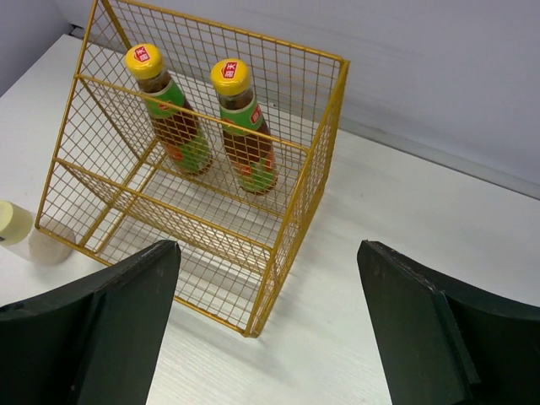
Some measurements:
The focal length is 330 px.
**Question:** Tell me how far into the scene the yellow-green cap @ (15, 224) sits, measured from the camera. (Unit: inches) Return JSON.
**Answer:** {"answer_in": 14.9}

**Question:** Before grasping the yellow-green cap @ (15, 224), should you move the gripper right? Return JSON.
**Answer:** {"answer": false}

